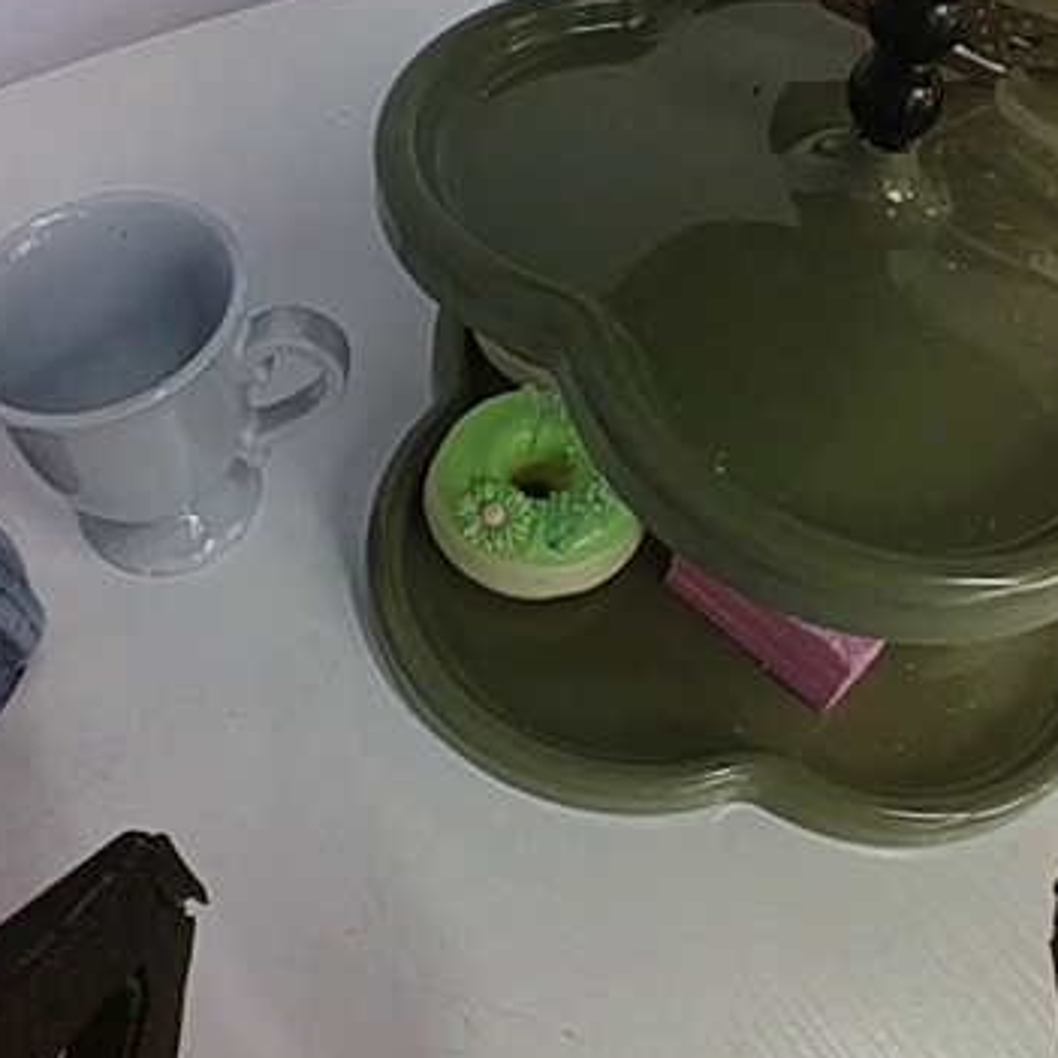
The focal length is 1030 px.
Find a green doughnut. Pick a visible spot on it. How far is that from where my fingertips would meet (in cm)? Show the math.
Where the fingertips would meet: pixel (623, 909), depth ≈ 9.3 cm
Green doughnut: pixel (519, 507), depth ≈ 29.4 cm
Forward = object depth − fingertip depth = 29.4 − 9.3 = 20.1 cm
Right of the fingertips ≈ -3.0 cm
Down from the fingertips ≈ -1.6 cm
Distance = √(forward² + right² + down²) = √(20.1² + (-3.0)² + (-1.6)²) = 20.4 cm
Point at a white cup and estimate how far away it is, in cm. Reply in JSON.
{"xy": [103, 336], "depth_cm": 29.2}
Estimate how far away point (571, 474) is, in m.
0.316
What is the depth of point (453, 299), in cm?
21.6
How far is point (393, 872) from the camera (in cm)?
25.4
